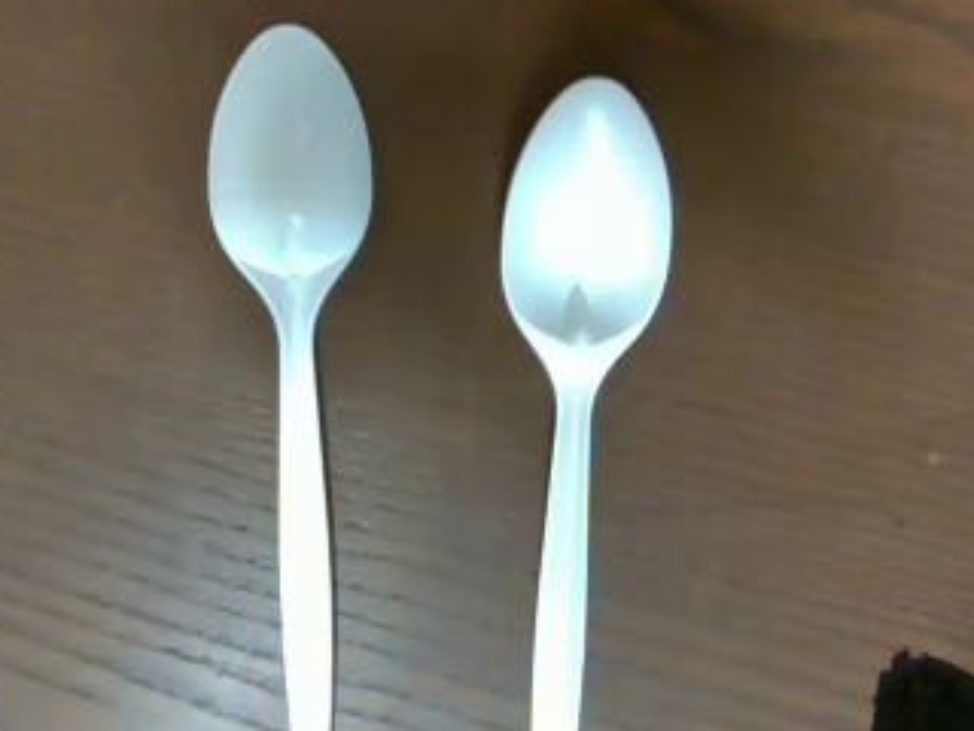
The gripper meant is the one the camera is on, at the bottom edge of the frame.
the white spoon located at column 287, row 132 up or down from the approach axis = up
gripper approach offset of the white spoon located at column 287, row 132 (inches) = 6.0
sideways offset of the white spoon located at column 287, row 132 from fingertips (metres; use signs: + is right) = -0.025
